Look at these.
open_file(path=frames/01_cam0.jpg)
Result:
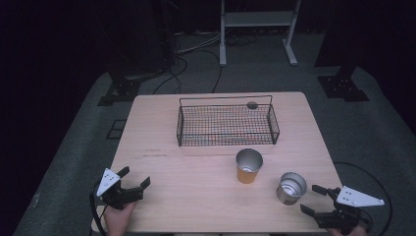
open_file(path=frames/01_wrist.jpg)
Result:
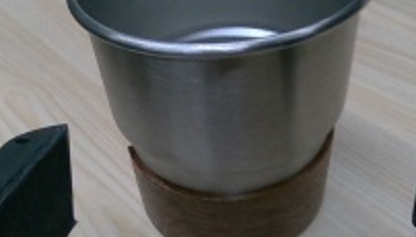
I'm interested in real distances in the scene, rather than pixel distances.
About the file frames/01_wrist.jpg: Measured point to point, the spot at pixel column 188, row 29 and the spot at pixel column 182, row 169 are 5.9 cm apart.
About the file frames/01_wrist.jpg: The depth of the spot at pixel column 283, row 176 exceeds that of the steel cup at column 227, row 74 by 3.1 cm.
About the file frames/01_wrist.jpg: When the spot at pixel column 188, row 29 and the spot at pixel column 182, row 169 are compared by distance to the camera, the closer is the spot at pixel column 182, row 169.
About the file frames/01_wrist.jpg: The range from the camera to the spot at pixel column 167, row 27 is 15.4 cm.
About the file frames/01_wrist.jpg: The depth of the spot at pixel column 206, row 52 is 9.0 cm.
